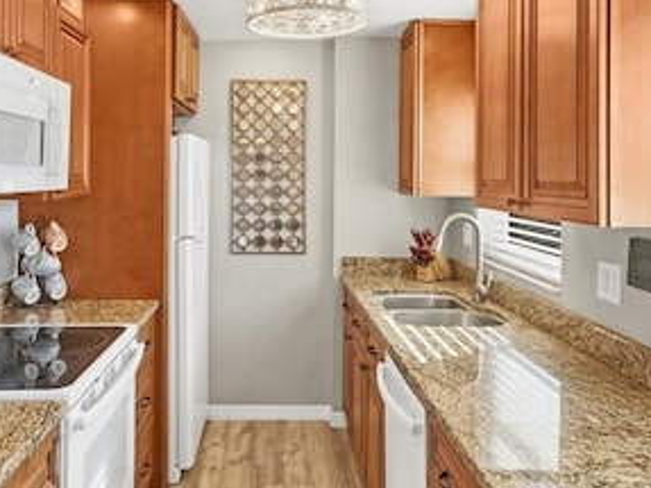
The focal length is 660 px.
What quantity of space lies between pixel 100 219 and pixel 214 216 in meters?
1.11

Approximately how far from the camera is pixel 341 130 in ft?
13.1

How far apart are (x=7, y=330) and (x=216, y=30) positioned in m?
2.07

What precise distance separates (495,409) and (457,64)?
2.30 meters

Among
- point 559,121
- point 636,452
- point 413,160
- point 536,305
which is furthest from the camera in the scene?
point 413,160

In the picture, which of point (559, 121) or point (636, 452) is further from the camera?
point (559, 121)

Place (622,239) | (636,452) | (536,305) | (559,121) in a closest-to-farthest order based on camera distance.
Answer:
(636,452)
(559,121)
(622,239)
(536,305)

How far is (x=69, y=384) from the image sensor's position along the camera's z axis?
1828 millimetres

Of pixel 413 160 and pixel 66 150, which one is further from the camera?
pixel 413 160

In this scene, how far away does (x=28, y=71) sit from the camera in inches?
80.2

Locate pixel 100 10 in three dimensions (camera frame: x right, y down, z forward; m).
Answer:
(-1.08, -1.12, 2.99)

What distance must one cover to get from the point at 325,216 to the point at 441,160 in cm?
92

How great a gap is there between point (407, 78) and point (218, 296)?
175 centimetres

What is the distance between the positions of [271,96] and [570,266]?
226 cm

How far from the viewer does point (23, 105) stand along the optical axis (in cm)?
201

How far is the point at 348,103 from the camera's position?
3983mm

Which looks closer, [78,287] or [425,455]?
[425,455]

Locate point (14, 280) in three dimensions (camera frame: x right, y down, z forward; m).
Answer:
(-1.40, 0.16, 2.91)

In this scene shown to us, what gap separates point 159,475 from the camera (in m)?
3.23

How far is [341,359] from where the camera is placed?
4182 millimetres

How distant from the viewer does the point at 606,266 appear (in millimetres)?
2153

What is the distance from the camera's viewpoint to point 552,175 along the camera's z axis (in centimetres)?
179

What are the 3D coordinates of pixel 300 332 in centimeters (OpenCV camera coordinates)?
(-17, 54, 421)
